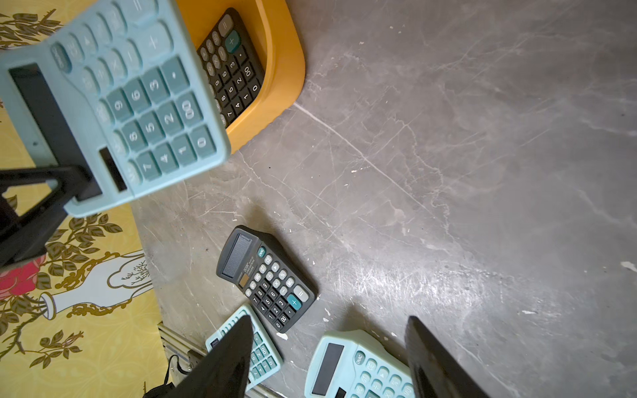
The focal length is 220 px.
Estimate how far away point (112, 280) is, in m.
0.655
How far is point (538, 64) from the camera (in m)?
0.156
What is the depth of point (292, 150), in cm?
29.0
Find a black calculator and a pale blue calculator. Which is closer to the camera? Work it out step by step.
Black calculator: pixel (255, 264), depth ≈ 33.6 cm
Pale blue calculator: pixel (107, 97), depth ≈ 15.6 cm
Comparison: 15.6 < 33.6
Closer to the camera: pale blue calculator
